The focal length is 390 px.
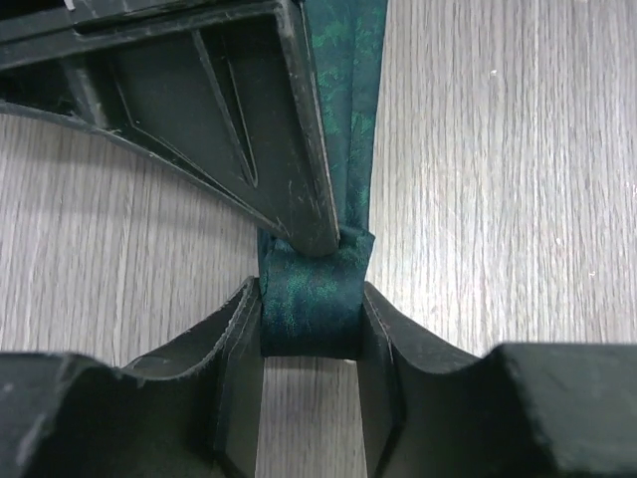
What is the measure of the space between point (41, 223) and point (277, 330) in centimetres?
10.9

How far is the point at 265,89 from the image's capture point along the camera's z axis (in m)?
0.10

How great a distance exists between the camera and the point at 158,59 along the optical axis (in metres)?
0.10

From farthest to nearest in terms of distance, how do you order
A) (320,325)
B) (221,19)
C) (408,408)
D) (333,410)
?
(333,410) > (320,325) > (221,19) > (408,408)

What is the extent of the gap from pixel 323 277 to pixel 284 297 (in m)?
0.01

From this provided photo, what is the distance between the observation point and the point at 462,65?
16.8 centimetres

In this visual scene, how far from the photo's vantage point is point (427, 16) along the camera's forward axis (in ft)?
0.56

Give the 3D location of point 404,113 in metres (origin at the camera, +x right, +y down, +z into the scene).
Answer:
(0.036, -0.054, 0.165)

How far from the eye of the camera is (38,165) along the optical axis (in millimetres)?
159

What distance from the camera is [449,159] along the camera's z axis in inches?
6.38

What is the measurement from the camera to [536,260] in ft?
0.52

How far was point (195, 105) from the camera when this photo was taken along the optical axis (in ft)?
0.36

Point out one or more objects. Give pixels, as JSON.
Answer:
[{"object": "teal tie", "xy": [311, 303]}]

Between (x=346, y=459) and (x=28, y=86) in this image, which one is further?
(x=346, y=459)

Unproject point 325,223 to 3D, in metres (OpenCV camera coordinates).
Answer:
(0.002, -0.006, 0.126)

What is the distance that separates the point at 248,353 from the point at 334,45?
0.12m

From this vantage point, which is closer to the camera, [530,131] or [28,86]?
[28,86]

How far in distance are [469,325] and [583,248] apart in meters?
0.06
